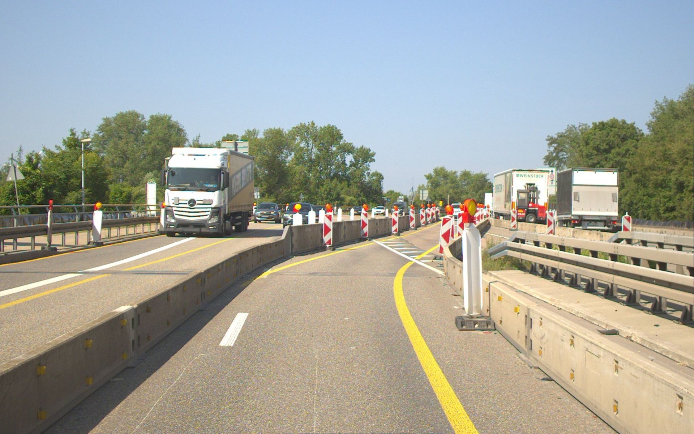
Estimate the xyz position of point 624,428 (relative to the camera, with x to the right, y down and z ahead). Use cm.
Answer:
(183, 140, 810)

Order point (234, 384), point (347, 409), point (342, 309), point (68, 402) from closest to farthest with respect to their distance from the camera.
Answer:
point (68, 402) < point (347, 409) < point (234, 384) < point (342, 309)

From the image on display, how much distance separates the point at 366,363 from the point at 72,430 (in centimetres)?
394

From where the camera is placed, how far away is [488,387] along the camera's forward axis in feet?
33.4

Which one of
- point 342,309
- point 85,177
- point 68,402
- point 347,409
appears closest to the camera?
point 68,402

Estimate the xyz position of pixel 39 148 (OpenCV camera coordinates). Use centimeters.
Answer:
(-1426, -297, 5796)

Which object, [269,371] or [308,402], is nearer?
[308,402]

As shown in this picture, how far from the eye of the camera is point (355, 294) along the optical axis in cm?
2007

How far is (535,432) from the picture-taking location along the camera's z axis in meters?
8.23

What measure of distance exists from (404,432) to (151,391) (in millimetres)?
2487

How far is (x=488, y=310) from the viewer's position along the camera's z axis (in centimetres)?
1502

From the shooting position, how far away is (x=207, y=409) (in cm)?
896

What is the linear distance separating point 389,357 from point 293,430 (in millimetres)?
4013

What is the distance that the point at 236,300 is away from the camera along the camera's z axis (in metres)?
18.8

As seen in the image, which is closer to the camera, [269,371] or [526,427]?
[526,427]

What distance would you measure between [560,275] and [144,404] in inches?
618

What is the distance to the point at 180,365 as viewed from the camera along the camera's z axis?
1134 centimetres

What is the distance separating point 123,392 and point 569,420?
3.49m

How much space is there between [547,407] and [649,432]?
187cm

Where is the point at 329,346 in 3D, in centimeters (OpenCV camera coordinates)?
(-17, 139, 1300)

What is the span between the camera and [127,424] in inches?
334

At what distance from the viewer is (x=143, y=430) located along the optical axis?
820 cm

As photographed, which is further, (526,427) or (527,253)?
(527,253)
